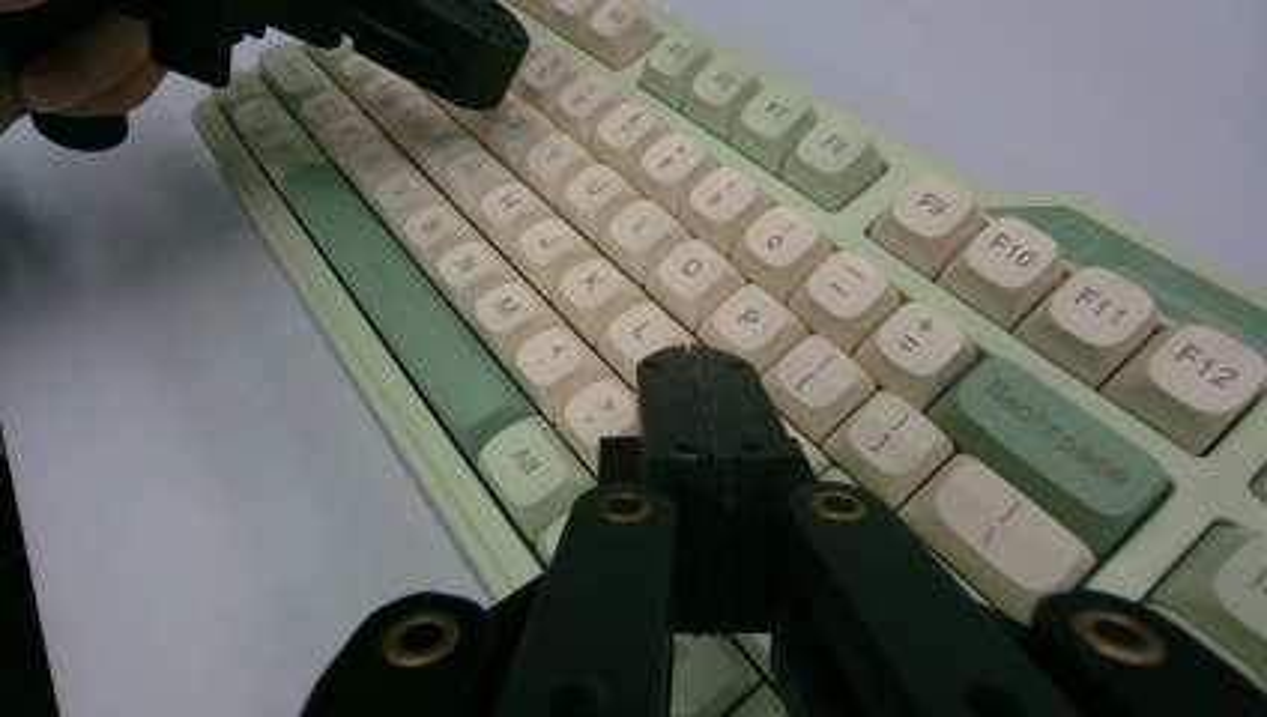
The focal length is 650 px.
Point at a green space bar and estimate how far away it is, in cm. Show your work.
Position in the image: (467, 389)
Edges: (371, 323), (426, 282)
Apparent size = √((426 - 371)² + (323 - 282)²) = 69 px
Real size ≈ 1.7 cm
Distance = focal length · real size / apparent size = 650 · 1.7 / 69 = 16.0 cm
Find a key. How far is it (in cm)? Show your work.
Position in the image: (1190, 380)
Edges: (1157, 426), (1221, 332)
Apparent size = √((1221 - 1157)² + (426 - 332)²) = 114 px
Real size ≈ 1.9 cm
Distance = focal length · real size / apparent size = 650 · 1.9 / 114 = 10.8 cm
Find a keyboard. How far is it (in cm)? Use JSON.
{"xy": [1008, 365], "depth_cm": 12.1}
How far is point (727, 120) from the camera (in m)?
0.171
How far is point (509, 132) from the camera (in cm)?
18.7
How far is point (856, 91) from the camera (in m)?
0.220
